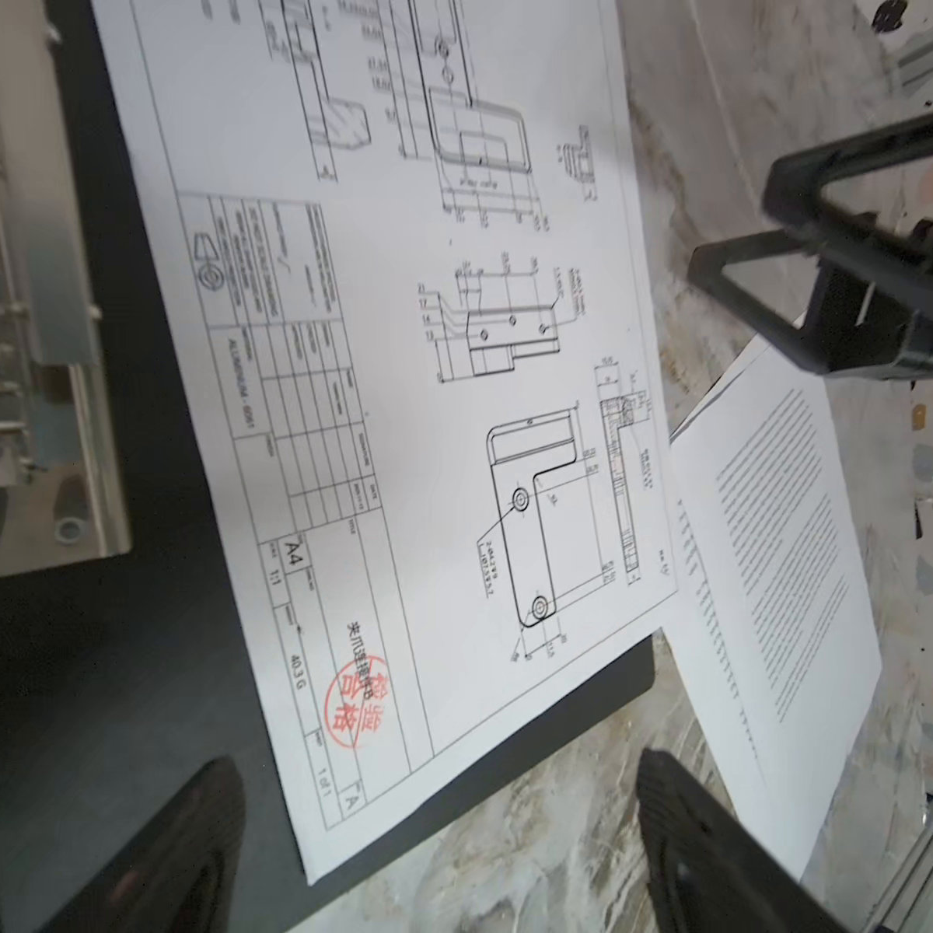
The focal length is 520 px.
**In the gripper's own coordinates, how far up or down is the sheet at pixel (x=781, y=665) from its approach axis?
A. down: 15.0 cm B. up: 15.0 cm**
A

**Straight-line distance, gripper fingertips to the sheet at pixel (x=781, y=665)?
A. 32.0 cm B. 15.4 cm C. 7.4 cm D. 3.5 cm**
A

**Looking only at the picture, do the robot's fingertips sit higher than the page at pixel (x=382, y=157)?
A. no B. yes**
A

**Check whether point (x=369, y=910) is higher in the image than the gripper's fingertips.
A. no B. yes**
A

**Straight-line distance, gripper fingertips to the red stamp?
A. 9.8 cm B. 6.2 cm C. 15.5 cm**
B

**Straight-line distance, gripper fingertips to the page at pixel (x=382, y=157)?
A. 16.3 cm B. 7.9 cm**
A

